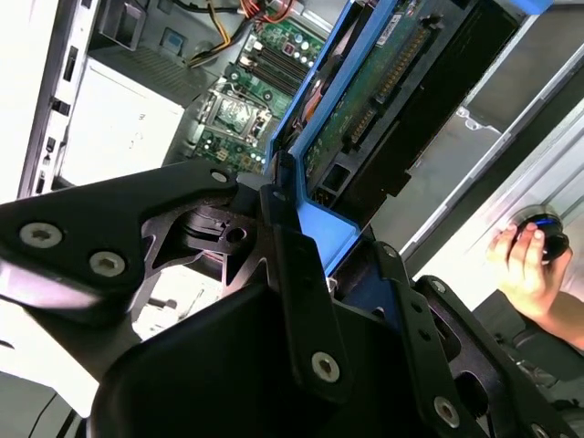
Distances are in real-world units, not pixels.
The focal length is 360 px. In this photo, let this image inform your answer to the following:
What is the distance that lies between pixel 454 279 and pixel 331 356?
0.571 m

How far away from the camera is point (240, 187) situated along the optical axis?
120 millimetres

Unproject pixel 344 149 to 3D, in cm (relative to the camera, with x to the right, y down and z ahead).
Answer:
(2.0, -2.5, 13.2)

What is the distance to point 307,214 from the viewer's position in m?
0.130

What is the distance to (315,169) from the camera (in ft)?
0.475

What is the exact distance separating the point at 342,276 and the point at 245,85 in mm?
337

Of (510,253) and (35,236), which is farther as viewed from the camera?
(510,253)

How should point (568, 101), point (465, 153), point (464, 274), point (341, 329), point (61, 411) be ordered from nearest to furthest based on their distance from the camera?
point (341, 329)
point (568, 101)
point (465, 153)
point (464, 274)
point (61, 411)

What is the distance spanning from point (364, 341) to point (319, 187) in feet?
0.224

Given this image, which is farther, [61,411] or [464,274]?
[61,411]

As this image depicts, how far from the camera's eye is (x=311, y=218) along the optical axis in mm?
131

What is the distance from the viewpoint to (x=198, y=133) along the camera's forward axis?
17.27 inches

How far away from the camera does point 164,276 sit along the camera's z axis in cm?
57.0

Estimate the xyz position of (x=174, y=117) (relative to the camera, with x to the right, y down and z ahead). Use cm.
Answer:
(-9.5, -8.2, 29.5)

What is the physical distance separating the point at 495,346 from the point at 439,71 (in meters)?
0.085

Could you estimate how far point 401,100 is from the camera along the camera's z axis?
120mm

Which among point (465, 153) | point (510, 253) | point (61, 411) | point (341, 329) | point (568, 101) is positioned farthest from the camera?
point (61, 411)

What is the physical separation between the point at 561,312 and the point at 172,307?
0.617 metres

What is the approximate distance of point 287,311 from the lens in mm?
73

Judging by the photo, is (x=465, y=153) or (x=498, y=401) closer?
(x=498, y=401)

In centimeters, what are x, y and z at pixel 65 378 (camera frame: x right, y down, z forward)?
(-4.1, 2.9, 6.5)

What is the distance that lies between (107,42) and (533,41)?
38.6 centimetres

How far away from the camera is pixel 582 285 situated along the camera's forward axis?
0.623 metres
